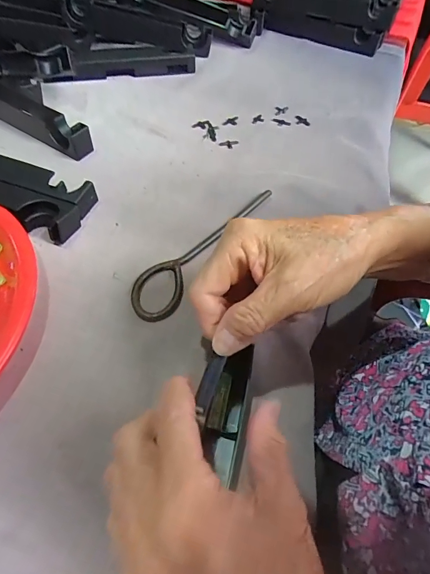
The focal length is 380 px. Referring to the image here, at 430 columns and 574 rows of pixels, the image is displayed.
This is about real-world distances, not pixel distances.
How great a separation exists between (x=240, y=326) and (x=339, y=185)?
0.810 ft

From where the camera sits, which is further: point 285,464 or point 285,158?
point 285,158

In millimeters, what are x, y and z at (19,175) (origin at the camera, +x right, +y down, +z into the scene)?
(-183, -104, 354)

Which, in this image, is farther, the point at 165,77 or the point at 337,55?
the point at 337,55

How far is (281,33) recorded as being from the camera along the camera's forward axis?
0.569m

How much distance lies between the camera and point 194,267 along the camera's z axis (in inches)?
13.04

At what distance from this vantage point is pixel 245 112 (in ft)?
1.500

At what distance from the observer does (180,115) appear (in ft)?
1.472

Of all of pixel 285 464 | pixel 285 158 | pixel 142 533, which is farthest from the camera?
pixel 285 158

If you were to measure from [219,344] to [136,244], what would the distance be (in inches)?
6.36

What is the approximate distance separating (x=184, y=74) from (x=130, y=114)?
4.10 inches

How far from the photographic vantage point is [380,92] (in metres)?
0.510

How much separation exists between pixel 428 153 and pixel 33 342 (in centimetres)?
141.4

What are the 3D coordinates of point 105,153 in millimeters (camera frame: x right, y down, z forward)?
(-119, -145, 412)

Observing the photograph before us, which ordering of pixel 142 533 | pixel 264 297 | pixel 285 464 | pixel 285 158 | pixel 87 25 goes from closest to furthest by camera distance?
1. pixel 142 533
2. pixel 285 464
3. pixel 264 297
4. pixel 285 158
5. pixel 87 25

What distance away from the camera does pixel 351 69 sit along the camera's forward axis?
0.529m

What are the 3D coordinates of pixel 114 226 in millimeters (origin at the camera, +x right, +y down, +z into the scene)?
(-94, -57, 356)

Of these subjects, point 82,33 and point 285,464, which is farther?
point 82,33

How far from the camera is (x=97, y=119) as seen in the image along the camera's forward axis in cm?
44.1

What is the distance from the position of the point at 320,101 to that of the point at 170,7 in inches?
9.85

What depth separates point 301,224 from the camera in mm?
221

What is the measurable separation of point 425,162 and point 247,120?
109.4cm

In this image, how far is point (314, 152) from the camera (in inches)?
16.42
